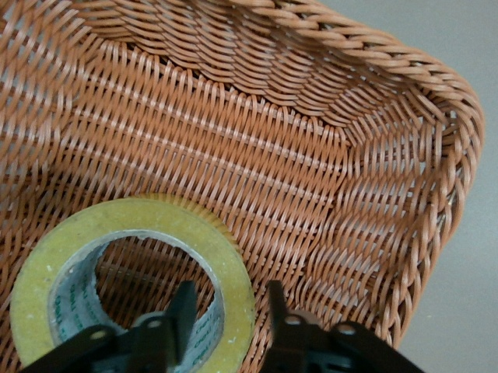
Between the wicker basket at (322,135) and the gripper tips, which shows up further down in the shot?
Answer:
In the shot, the gripper tips appear further down.
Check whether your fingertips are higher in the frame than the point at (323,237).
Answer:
No.
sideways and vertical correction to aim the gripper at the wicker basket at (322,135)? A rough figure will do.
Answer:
Translate 57 mm right and 89 mm up.
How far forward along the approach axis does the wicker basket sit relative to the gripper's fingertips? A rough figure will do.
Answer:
Approx. 41 mm.
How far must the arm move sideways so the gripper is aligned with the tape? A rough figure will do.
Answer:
Should be 82 mm left.
